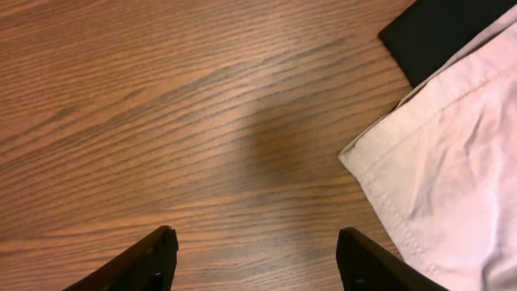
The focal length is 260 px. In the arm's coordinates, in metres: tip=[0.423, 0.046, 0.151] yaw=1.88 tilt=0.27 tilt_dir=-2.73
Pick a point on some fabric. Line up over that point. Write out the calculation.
Fabric: at (430, 162)
Going straight down, the gripper lands at: (261, 154)
Error right in the image ≈ 0.152 m
Error up in the image ≈ -0.003 m
Image right, in the arm's axes = (cos(yaw), sin(yaw)) = (cos(1.88), sin(1.88)) = (-0.304, 0.953)
Image up, in the arm's axes = (-sin(yaw), cos(yaw)) = (-0.953, -0.304)
Move = error right × image right + error up × image up = 0.152 × (-0.304, 0.953) + (-0.003) × (-0.953, -0.304) = (-0.043, 0.146) m
Goal = tip + move = (0.423, 0.046) + (-0.043, 0.146) = (0.380, 0.192) m
Length of the move = √((-0.043)² + 0.146²) = 0.152 m
Lined up before the move (within 0.02 m)? 0.152 ≥ 0.02, so no
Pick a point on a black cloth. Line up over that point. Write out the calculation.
Black cloth: at (439, 24)
Going straight down, the gripper lands at: (261, 154)
Error right in the image ≈ 0.147 m
Error up in the image ≈ 0.115 m
Image right, in the arm's axes = (cos(yaw), sin(yaw)) = (cos(1.88), sin(1.88)) = (-0.304, 0.953)
Image up, in the arm's axes = (-sin(yaw), cos(yaw)) = (-0.953, -0.304)
Move = error right × image right + error up × image up = 0.147 × (-0.304, 0.953) + 0.115 × (-0.953, -0.304) = (-0.154, 0.105) m
Goal = tip + move = (0.423, 0.046) + (-0.154, 0.105) = (0.269, 0.151) m
Length of the move = √((-0.154)² + 0.105²) = 0.186 m
Lined up before the move (within 0.02 m)? 0.186 ≥ 0.02, so no
